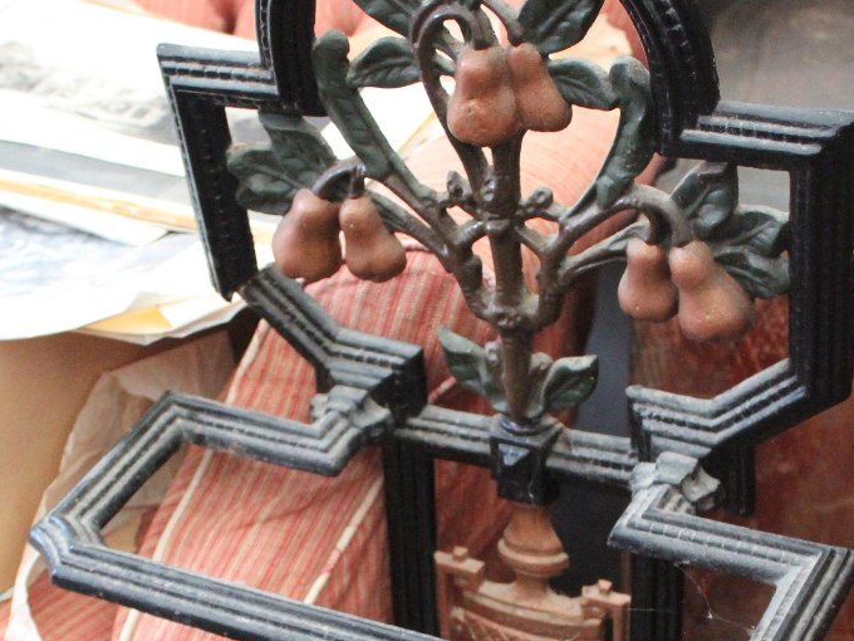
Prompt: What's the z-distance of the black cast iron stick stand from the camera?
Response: 129 cm

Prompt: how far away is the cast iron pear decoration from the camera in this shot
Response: 121 cm

